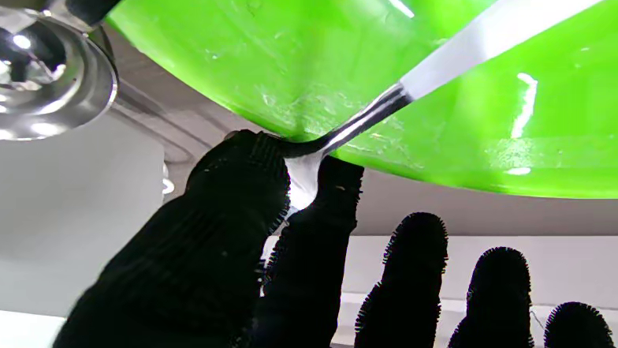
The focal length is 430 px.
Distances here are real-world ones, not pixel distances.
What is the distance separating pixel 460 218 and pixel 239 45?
0.28 meters

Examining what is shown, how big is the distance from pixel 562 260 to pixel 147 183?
0.985 feet

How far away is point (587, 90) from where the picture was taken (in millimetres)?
105

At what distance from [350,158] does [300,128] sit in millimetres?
17

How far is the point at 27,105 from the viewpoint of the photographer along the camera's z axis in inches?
3.40

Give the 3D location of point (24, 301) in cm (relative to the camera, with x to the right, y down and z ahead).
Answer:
(-8.8, 3.9, 14.6)

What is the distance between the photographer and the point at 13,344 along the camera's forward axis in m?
0.18

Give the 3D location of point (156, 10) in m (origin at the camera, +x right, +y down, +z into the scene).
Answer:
(-0.026, -0.029, 0.078)

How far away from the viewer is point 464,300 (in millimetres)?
345

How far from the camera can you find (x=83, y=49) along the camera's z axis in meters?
0.08

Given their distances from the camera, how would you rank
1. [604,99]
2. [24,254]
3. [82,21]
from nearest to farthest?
[82,21]
[604,99]
[24,254]

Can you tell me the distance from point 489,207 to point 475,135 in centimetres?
20.2

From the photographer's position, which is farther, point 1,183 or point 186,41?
point 1,183

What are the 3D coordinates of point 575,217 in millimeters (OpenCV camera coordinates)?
(189, 31, 288)

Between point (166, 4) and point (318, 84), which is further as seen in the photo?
point (318, 84)

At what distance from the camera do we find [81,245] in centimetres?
16.9

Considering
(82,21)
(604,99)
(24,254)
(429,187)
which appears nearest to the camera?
(82,21)

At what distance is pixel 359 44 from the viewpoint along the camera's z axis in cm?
10.6

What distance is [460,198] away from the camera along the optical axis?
28.9cm

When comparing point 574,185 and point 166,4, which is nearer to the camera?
point 166,4

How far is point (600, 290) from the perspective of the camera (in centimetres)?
29.5

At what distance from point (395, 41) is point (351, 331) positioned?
324mm

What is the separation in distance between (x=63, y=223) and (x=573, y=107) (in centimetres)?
17.2
